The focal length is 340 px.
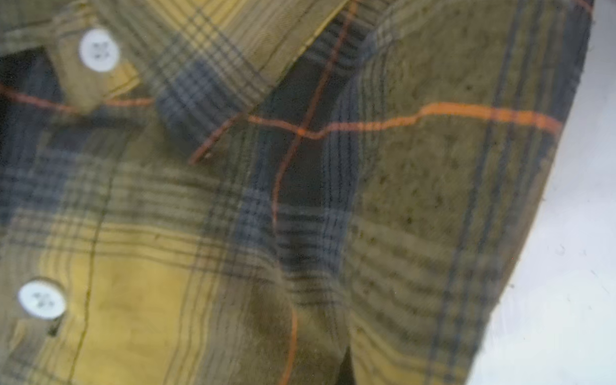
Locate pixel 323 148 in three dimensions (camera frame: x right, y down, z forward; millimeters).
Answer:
(6, -14, 110)

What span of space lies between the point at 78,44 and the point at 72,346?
0.09 meters

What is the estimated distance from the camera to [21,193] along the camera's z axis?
0.13 m

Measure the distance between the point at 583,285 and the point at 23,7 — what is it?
235mm

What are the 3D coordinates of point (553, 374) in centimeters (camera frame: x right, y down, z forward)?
(10.8, 7.5, 14.3)

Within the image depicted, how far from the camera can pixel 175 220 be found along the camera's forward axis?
121mm

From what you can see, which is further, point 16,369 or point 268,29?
point 16,369

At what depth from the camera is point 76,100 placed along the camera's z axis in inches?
4.82

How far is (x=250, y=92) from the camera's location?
0.12 metres

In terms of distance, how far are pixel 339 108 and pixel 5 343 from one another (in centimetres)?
14.3

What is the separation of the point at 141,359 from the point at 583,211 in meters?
0.18

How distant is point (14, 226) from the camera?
0.13m

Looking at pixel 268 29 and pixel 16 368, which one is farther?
pixel 16 368

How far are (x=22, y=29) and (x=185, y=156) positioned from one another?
6.8 centimetres

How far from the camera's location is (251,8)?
0.11 metres

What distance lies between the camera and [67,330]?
0.13m

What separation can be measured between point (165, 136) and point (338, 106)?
2.37 inches

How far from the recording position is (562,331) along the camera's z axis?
140 millimetres

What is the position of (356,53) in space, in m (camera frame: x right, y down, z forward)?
(0.017, -0.044, 0.108)

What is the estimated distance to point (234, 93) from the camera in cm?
11.4
